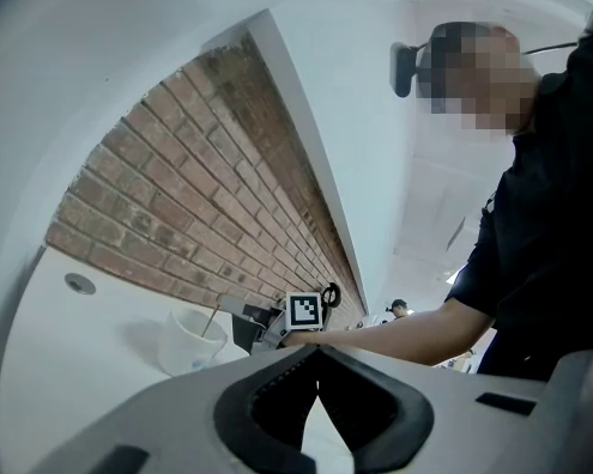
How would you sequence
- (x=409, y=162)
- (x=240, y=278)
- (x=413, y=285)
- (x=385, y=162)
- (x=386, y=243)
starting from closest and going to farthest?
(x=240, y=278)
(x=385, y=162)
(x=409, y=162)
(x=386, y=243)
(x=413, y=285)

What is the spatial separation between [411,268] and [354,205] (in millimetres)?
4736

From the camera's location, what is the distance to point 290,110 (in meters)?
0.530

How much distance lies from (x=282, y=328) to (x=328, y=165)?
592 millimetres

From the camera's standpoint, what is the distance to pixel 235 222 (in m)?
0.595

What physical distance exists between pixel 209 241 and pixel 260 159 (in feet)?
1.026

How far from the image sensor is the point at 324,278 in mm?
1349

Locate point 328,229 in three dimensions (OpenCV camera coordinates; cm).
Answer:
(20.5, -5.2, 114.1)

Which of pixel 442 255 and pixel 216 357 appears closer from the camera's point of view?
pixel 216 357

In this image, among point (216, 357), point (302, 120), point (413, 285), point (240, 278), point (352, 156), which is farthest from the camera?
point (413, 285)

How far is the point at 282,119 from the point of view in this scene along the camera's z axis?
593 mm

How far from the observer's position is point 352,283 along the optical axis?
2.124 m

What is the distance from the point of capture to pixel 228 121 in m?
0.461

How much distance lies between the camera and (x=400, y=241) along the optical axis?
3.956 m

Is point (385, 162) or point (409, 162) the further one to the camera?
point (409, 162)

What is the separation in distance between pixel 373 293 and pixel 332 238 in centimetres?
257.0

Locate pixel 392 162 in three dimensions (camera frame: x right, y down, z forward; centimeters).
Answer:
(78.0, -64.2, 134.5)

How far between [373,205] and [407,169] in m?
1.426

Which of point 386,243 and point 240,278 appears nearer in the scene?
point 240,278

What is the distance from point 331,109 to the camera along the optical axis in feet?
1.778

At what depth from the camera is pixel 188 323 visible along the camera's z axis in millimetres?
273

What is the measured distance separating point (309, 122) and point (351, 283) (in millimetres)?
1895

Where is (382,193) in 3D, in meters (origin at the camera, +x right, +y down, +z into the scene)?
(0.702, -0.374, 1.385)
